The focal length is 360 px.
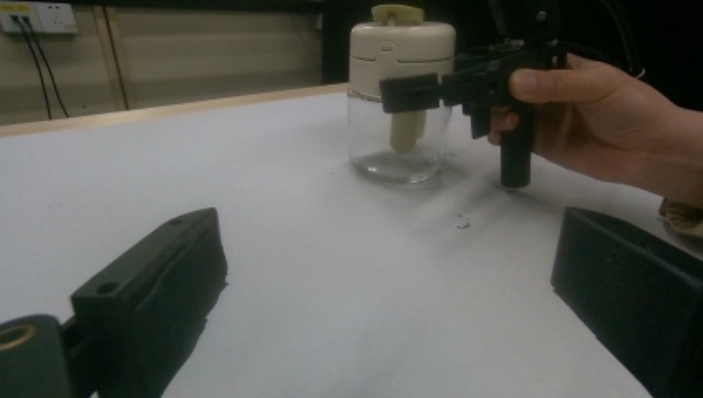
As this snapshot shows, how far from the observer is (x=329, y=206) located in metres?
0.263

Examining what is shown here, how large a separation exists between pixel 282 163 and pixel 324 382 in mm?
205

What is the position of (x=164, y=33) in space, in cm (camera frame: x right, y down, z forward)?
(-69.7, -61.9, 134.2)

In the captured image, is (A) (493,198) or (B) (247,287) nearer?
(B) (247,287)

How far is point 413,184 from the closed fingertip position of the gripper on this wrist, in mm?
197

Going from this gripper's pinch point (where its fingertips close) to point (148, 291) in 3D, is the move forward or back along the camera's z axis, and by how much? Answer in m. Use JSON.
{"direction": "back", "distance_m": 0.050}

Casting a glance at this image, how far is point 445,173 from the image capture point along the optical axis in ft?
1.080

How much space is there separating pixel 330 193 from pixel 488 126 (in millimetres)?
128

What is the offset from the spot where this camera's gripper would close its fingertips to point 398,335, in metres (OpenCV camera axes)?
(0.013, 0.059, 0.059)

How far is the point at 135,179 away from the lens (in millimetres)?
268

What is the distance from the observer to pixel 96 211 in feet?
0.753

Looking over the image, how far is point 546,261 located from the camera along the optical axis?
0.233 m

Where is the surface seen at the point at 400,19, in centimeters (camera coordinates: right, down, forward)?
(3.5, -12.4, 24.8)

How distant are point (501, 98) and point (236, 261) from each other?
0.621 ft

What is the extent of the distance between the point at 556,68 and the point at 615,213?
142mm

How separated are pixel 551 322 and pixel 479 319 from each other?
0.039 meters

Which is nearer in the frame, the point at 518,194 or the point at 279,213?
the point at 279,213

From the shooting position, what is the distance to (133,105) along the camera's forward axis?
4.502 feet

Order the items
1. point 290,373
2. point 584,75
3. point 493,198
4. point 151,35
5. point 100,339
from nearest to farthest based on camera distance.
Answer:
point 100,339
point 290,373
point 584,75
point 493,198
point 151,35

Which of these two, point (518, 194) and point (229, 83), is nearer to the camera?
point (518, 194)

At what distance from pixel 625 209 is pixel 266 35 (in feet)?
5.401

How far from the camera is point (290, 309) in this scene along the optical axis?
0.585 ft

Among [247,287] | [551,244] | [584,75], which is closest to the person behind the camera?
[247,287]

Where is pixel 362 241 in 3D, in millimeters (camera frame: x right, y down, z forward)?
(8, 28, 232)

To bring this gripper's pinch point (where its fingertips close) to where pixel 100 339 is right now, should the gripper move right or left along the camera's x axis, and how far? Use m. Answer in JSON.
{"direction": "left", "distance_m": 0.051}

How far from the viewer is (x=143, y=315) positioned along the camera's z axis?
0.200 ft

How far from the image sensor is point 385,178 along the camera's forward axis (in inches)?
11.59
